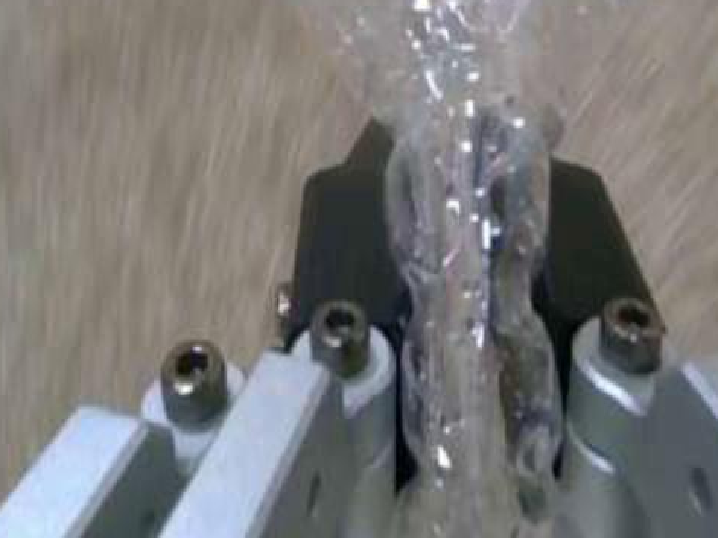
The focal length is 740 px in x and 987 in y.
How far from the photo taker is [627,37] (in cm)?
22.1

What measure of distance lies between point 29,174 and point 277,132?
6.7 cm

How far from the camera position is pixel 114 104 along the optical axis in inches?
7.97

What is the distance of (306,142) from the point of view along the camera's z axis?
0.205 meters

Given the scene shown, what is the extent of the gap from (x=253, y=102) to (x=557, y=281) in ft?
0.411

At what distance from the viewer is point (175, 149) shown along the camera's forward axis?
0.201 metres

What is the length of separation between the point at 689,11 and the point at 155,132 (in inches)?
6.56

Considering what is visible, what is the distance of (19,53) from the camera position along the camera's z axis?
0.203 metres

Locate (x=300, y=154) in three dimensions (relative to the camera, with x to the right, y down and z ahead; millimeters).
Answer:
(-16, -24, 204)

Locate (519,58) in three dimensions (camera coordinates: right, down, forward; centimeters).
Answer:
(2.4, -2.4, 10.9)

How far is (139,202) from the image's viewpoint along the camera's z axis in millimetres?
198

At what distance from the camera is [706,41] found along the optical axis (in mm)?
224

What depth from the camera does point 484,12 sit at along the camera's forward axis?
0.359 ft

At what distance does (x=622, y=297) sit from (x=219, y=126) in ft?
0.434

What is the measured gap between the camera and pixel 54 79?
0.664 ft

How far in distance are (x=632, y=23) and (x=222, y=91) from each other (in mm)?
126

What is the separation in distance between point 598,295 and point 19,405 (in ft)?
0.485

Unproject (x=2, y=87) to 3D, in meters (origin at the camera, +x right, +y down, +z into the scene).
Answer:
(-0.099, -0.038, 0.201)
